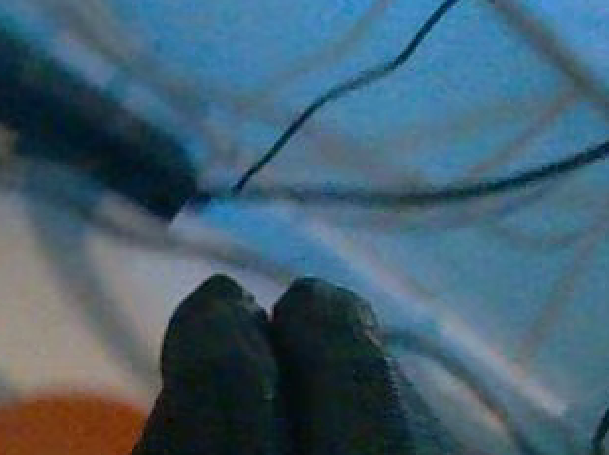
> dist the spot at (140, 186) to the spot at (225, 121)? Report lengths in m. Format: JSON
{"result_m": 0.089}
> Given the spot at (140, 0) and the spot at (24, 105), return the one closer to the camera. Format: JSON
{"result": "spot at (24, 105)"}
> How far is the spot at (182, 48) to the spot at (24, 105)? Report lengths in m. Format: JSON
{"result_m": 0.115}
> Depth to the spot at (140, 186), please. Report lengths in m. Format: JSON
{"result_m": 0.380}
> depth from camera for the spot at (182, 48)
Report lengths in m. Format: JSON
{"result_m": 0.432}
> Pick the farther one: the spot at (136, 182) or the spot at (225, 121). Format: JSON
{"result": "spot at (225, 121)"}
> For this image, determine the depth of the spot at (434, 14). Report lengths in m. Format: JSON
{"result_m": 0.438}
